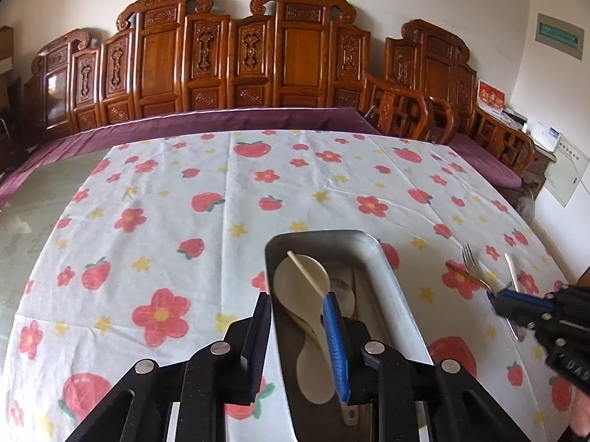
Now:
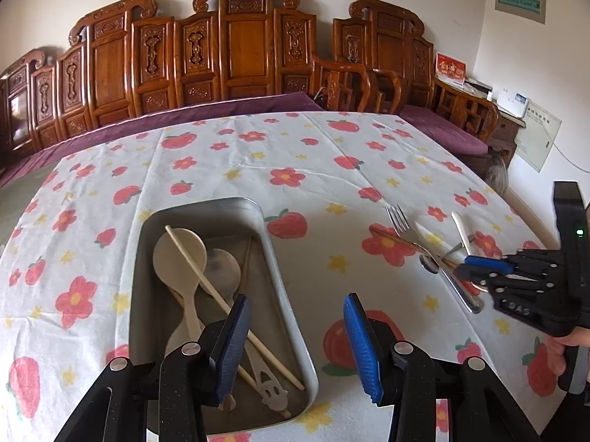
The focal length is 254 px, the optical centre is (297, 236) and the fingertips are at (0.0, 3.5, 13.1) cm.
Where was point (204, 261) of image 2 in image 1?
[327, 288]
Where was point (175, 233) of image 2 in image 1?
[298, 260]
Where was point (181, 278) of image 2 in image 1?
[304, 303]
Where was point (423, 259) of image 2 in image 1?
[488, 294]
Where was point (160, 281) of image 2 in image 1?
[281, 305]
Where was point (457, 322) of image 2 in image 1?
[508, 348]
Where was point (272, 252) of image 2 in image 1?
[393, 284]
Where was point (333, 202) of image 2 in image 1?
[416, 236]
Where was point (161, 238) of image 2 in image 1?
[282, 263]
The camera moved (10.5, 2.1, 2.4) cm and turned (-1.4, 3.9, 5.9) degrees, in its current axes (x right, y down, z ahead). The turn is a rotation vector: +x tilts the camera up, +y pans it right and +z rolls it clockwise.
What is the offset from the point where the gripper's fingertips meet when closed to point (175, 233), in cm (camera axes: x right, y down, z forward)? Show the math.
In image 1: (298, 260)
Lens distortion: too large to triangulate
Estimated depth ≈ 22.8 cm
Right of the camera ≈ -12.0 cm
Down from the camera ≈ -0.3 cm
Offset = (right, down, depth) − fingertips = (-12.0, -0.3, 22.8) − (0.0, 3.5, 13.1) = (-12.0, -3.8, 9.7) cm
Would the fingertips close on that exact spot? no
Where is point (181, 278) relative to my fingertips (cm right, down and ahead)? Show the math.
In image 1: (304, 303)
Lens distortion: too large to triangulate
Estimated depth ≈ 21.6 cm
Right of the camera ≈ -10.8 cm
Down from the camera ≈ 3.8 cm
Offset = (right, down, depth) − fingertips = (-10.8, 3.8, 21.6) − (0.0, 3.5, 13.1) = (-10.8, 0.3, 8.5) cm
Would the fingertips close on that exact spot? no
